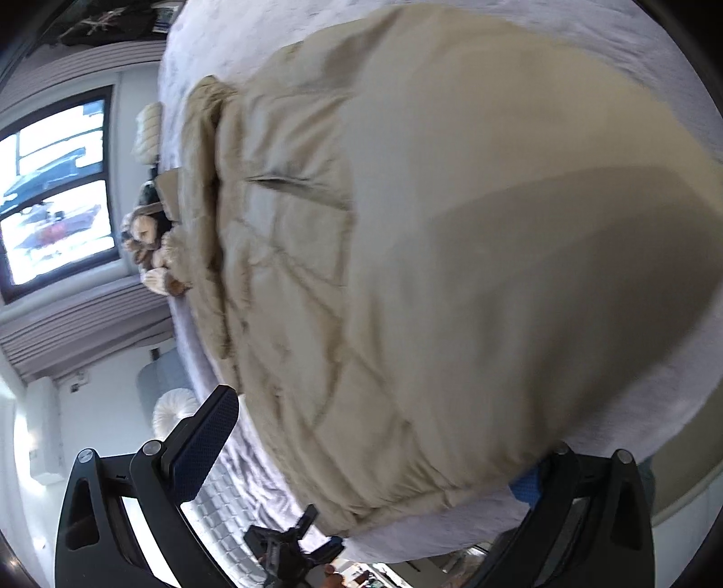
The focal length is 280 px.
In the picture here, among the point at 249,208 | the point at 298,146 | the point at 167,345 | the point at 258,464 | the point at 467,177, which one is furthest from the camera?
the point at 167,345

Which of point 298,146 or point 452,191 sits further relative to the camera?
point 298,146

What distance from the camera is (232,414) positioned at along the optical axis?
3.69 inches

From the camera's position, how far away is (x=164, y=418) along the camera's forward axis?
3.850 feet

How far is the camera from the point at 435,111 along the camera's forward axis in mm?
58

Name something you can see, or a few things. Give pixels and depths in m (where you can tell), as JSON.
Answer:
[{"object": "jacket", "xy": [452, 226], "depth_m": 0.063}, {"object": "window", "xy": [59, 190]}, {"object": "round white cushion", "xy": [172, 416], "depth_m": 1.178}]

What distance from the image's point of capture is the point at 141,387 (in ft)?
4.730

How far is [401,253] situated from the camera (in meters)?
0.078

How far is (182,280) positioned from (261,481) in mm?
735

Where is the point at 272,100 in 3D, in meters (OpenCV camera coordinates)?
(-0.046, -0.119, 0.122)

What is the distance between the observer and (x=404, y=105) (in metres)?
0.064

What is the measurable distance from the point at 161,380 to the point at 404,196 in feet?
6.318

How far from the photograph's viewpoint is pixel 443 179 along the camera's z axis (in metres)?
0.062

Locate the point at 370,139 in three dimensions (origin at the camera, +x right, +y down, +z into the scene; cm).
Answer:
(0.6, -5.5, 8.0)

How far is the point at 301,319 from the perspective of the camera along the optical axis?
149 millimetres

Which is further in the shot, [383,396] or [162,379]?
[162,379]

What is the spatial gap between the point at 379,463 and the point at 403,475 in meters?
0.015

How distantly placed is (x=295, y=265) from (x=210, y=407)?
0.086m
